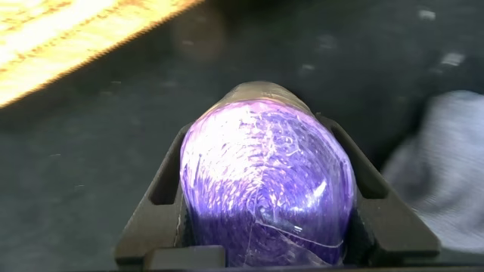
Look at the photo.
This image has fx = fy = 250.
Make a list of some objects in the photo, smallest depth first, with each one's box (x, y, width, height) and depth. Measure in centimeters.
- wooden board: [0, 0, 203, 107]; 10.3 cm
- gray cloth: [383, 91, 101, 162]; 14.0 cm

